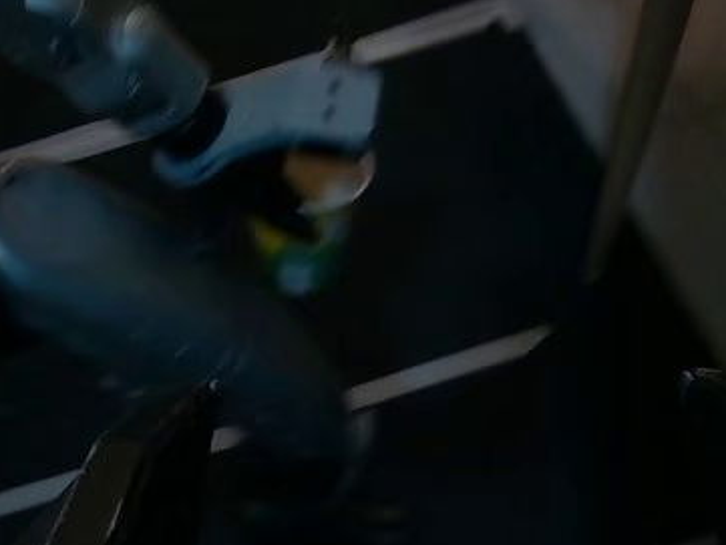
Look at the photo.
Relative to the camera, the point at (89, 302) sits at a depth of 40.9 centimeters.
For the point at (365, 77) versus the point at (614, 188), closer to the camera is the point at (365, 77).
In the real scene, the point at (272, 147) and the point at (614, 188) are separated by 56.6 centimeters, point to point.
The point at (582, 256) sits 105.7 centimeters from the camera.
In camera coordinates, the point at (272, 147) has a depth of 44.0 centimeters.
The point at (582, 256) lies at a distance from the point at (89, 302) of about 77.6 centimeters.
